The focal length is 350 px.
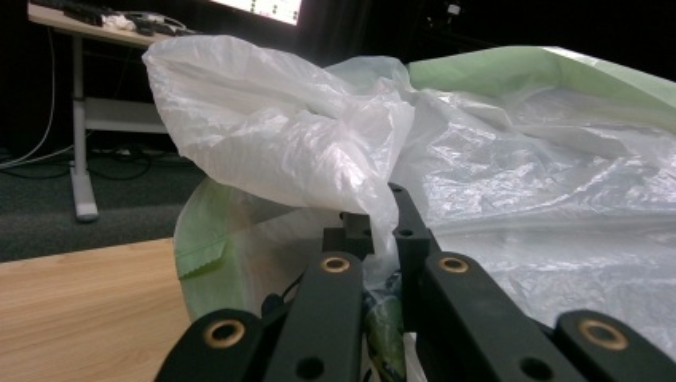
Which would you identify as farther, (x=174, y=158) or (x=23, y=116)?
(x=174, y=158)

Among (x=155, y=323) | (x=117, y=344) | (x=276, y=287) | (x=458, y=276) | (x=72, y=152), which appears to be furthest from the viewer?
(x=72, y=152)

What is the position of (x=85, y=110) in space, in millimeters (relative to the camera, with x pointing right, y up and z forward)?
(-1089, 351, 1475)

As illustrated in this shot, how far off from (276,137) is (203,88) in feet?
0.174

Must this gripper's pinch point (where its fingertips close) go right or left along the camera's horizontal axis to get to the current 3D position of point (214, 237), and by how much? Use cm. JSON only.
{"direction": "left", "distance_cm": 6.2}

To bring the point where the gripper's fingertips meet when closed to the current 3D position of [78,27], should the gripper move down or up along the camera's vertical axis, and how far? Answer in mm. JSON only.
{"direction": "up", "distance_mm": 508}

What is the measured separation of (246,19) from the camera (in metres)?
1.761

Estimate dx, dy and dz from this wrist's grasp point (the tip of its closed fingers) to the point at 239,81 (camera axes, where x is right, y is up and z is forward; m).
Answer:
(-0.051, 0.053, 0.031)

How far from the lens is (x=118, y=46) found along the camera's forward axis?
154.1cm

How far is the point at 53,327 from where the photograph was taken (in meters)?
0.337

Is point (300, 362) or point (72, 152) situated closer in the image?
point (300, 362)

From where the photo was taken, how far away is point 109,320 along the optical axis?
1.180ft

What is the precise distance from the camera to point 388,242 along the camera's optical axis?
0.086 m

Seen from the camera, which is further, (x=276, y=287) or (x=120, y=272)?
(x=120, y=272)

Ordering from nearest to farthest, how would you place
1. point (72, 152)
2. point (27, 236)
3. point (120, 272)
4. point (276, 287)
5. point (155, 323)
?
point (276, 287) < point (155, 323) < point (120, 272) < point (27, 236) < point (72, 152)

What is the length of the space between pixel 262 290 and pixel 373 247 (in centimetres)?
6.5

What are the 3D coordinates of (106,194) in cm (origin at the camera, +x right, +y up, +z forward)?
(-102.7, -1.3, 151.7)

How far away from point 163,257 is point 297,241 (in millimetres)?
400

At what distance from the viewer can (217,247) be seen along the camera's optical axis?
0.472 feet

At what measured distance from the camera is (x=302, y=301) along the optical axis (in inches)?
2.43

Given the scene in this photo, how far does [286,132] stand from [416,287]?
0.064 metres

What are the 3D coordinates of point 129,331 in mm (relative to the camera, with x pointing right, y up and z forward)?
(-217, -145, 356)

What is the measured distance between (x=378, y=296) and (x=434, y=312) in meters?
0.015

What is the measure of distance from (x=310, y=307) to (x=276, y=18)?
1826 millimetres

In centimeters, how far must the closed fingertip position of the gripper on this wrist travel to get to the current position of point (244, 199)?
6.2

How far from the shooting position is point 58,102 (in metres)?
1.537

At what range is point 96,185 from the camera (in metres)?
1.556
